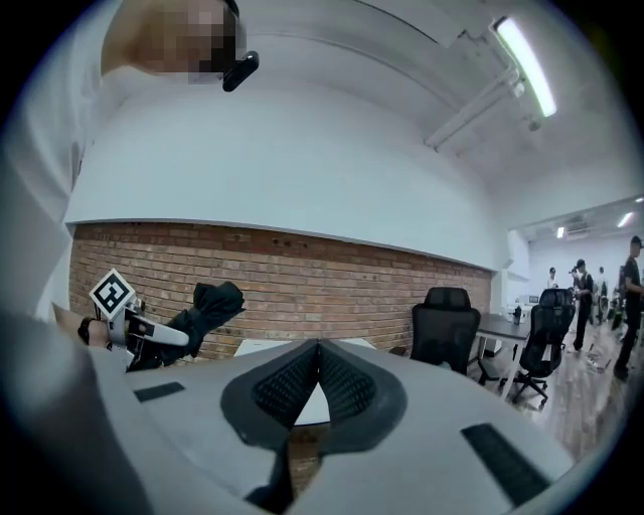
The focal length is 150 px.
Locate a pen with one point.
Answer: The camera can't see the pen from here.
Is the spot at pixel 347,172 nearer the camera than the spot at pixel 193,287, or is it the reverse? Tell me briefly.
Answer: Closer: the spot at pixel 193,287
What distance separates the spot at pixel 307,258 from the camera? Tell me briefly.
Answer: 96.5 centimetres from the camera.
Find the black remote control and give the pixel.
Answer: I can't answer that: there isn't a black remote control in the photo.
